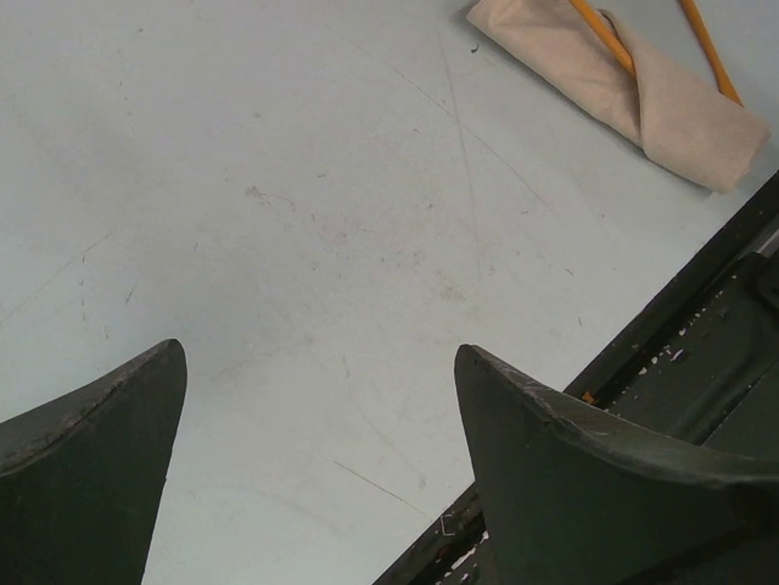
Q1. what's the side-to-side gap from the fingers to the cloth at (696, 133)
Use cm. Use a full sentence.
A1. Measured left/right from the fingertips, the cloth at (696, 133) sits 30.4 centimeters to the right.

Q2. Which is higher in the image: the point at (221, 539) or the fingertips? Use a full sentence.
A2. In the image, the fingertips appear higher than the point at (221, 539).

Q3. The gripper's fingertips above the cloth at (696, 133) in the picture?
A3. No.

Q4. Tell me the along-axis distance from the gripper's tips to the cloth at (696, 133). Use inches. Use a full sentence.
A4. The forward offset of the cloth at (696, 133) from the gripper's fingertips along the gripper's pointing direction is 11.1 inches.

